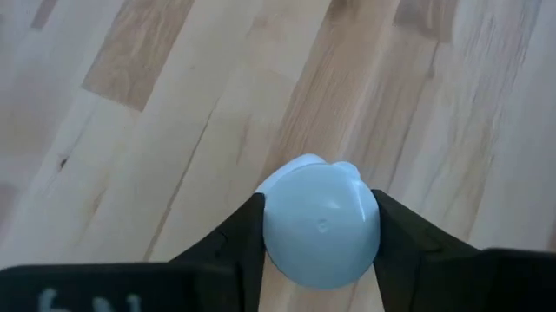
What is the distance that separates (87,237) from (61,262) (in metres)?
0.022

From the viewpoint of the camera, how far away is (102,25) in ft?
0.628

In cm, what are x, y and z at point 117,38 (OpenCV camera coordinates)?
(-11.3, -8.2, 19.0)

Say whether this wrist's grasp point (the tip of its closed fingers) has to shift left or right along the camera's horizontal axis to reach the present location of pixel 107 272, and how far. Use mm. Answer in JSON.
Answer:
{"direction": "left", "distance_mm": 33}

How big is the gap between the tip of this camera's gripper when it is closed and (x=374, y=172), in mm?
82

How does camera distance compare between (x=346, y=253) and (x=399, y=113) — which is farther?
(x=399, y=113)

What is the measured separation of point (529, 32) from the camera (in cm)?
18.4

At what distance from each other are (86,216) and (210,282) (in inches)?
6.71

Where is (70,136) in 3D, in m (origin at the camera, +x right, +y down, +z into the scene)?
(-0.139, -0.015, 0.182)

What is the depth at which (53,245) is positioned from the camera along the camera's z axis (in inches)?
6.83

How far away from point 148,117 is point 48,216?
0.290 ft

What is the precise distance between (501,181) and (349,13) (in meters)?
0.145

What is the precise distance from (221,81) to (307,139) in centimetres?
6.9

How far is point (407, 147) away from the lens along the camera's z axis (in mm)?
177

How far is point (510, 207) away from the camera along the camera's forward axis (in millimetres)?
170

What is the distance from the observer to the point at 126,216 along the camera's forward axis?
0.175m

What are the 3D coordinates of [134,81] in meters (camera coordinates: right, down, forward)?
(-0.099, -0.051, 0.186)

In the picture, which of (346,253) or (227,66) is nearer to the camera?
(346,253)

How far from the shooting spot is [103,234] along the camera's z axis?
0.174 metres

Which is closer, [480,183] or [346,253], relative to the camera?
[346,253]

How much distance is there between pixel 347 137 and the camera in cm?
17.8

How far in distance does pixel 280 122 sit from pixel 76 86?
0.457 ft

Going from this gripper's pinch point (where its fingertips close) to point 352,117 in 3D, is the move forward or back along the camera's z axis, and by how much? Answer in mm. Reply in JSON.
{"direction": "forward", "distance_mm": 71}

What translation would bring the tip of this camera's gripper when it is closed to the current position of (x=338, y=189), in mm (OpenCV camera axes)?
(7, -9, -21)

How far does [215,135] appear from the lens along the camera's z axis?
0.180m
